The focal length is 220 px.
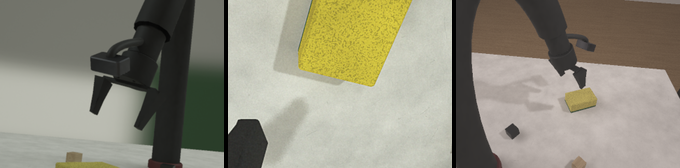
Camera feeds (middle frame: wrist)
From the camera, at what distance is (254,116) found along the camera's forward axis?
22.1 centimetres

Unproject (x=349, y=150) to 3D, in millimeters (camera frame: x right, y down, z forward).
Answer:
(11, 78, 263)

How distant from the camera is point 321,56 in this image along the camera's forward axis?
0.532 ft

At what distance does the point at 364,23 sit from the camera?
0.513 ft

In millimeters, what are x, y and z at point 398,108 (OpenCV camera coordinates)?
(64, 27, 247)

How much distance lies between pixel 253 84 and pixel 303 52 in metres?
0.075

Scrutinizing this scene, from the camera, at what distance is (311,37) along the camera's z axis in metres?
0.155

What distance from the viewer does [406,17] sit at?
0.201 m

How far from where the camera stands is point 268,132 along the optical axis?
23.2cm

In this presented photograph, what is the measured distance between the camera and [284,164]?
10.07 inches

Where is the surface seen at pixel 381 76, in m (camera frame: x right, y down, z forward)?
(0.042, -0.008, 0.225)

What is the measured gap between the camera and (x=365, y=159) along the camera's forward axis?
27.5 centimetres

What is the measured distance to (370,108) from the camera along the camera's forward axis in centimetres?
24.1
